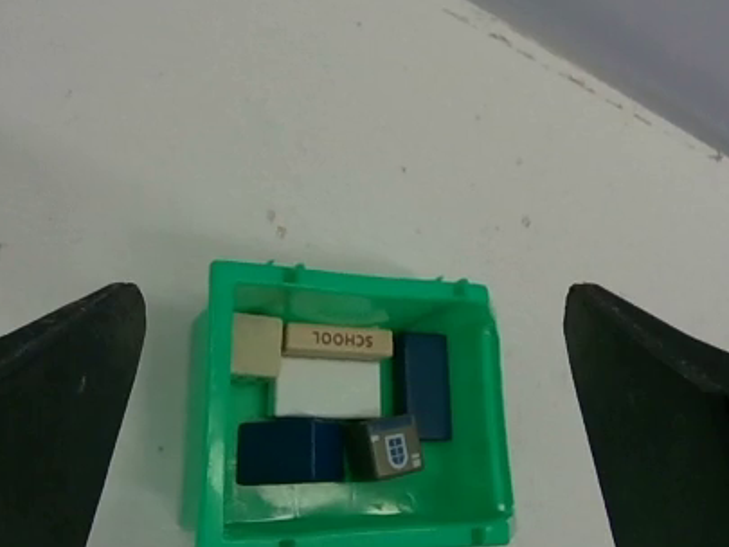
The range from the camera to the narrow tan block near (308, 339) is 36cm.
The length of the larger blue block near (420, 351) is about 6cm.
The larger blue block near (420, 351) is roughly 3cm across.
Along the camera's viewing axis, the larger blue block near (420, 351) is 40cm out.
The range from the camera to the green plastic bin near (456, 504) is 38cm.
